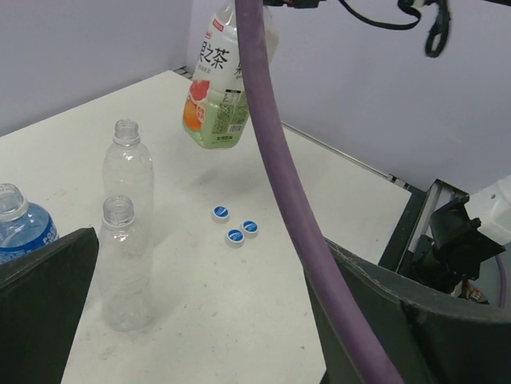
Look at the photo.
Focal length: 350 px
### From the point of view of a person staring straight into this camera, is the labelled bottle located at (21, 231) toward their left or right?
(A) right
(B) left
(A) right

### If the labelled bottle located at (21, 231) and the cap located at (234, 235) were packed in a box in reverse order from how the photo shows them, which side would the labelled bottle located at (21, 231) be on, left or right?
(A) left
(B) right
(B) right

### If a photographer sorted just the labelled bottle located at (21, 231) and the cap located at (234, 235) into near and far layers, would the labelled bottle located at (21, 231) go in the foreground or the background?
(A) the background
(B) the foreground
(B) the foreground

